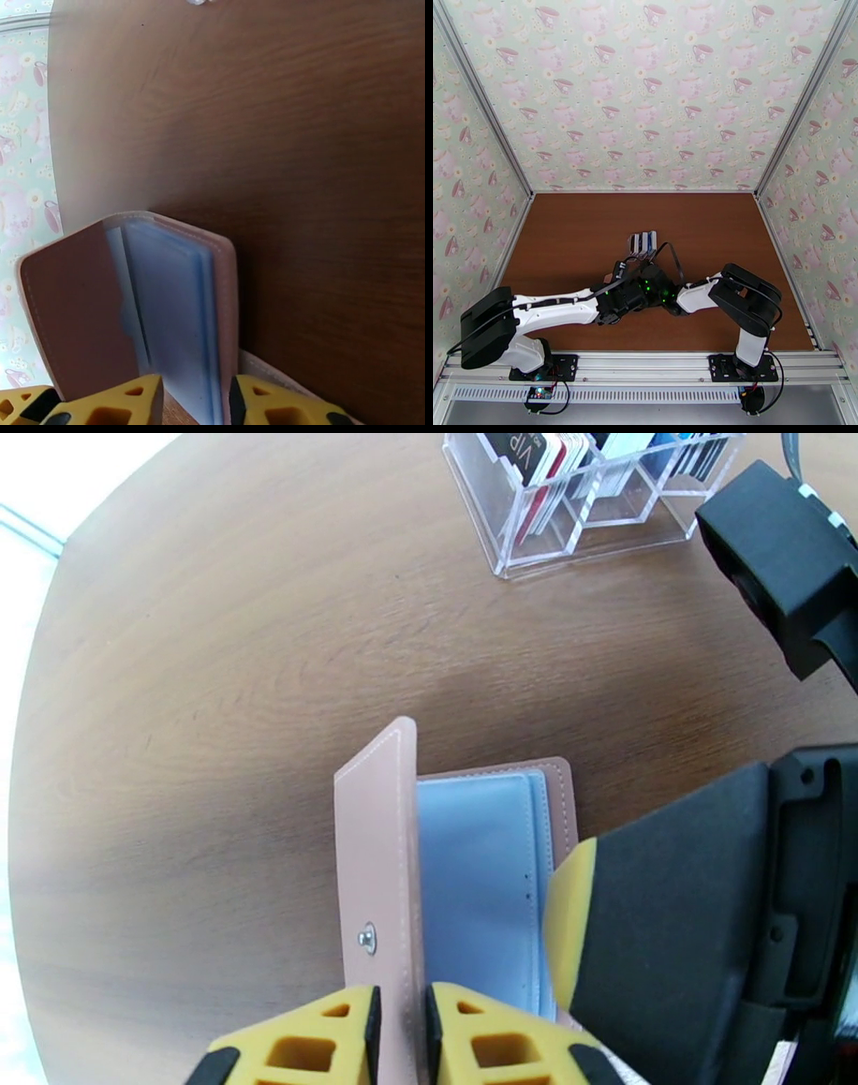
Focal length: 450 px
<question>Report the point-to-point distance between the card holder at (482, 863) and the credit cards at (558, 461). (in mm)</question>
<answer>137 mm</answer>
<question>What's the camera's distance to the card holder at (482, 863), in mm?</question>
<answer>136 mm</answer>
<question>Judge whether the credit cards at (558, 461) lies more than 200 mm away from the camera.</question>
<answer>no</answer>
